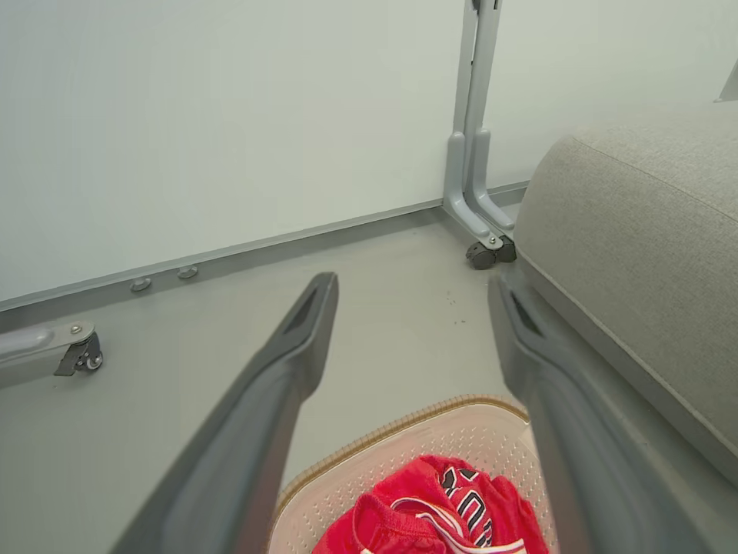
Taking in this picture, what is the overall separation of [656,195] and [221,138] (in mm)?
635

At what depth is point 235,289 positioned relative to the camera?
77.3 centimetres

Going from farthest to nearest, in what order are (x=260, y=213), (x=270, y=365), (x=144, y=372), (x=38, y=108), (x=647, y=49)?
1. (x=647, y=49)
2. (x=260, y=213)
3. (x=144, y=372)
4. (x=38, y=108)
5. (x=270, y=365)

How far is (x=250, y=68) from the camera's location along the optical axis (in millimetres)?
580

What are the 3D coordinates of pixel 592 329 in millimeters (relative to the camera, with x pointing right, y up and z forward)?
(341, -81, 550)

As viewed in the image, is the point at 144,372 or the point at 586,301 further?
the point at 144,372

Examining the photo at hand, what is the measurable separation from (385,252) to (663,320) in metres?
0.541

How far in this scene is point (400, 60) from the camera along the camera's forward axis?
2.144 ft

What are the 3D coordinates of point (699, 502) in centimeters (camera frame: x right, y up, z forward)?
(42.2, -29.2, 43.9)

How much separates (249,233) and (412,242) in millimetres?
354

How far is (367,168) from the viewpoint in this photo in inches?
29.88

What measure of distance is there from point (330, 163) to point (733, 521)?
80.4 centimetres

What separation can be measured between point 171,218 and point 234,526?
71.3 centimetres

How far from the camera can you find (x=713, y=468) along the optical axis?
1.523 feet

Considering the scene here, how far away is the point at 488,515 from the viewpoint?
1.320 feet

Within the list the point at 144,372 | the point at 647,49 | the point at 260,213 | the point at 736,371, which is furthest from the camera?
the point at 647,49

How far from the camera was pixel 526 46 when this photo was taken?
0.716m

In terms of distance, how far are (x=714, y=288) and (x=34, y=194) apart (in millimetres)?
901

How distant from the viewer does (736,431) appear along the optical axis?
0.372 metres

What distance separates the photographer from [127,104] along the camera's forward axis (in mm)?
550

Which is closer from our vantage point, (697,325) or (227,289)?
(697,325)

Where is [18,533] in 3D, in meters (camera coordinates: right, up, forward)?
(-0.425, -0.311, 0.466)

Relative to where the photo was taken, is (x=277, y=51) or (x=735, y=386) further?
(x=277, y=51)
